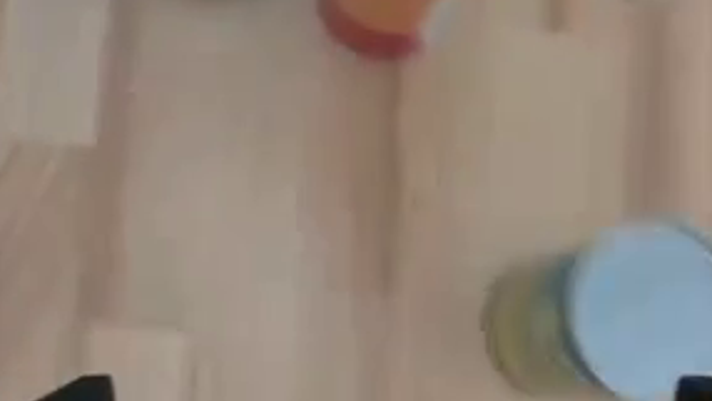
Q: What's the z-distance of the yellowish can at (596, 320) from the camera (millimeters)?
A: Approximately 284 mm
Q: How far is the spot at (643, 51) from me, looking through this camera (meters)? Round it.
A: Approximately 0.42 m
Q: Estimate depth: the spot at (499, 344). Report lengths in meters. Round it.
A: Approximately 0.36 m
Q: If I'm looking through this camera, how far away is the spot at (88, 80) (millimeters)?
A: Approximately 370 mm
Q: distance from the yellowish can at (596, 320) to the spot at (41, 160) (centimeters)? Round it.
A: Approximately 24 cm
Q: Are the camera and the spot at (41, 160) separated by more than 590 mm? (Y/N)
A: N
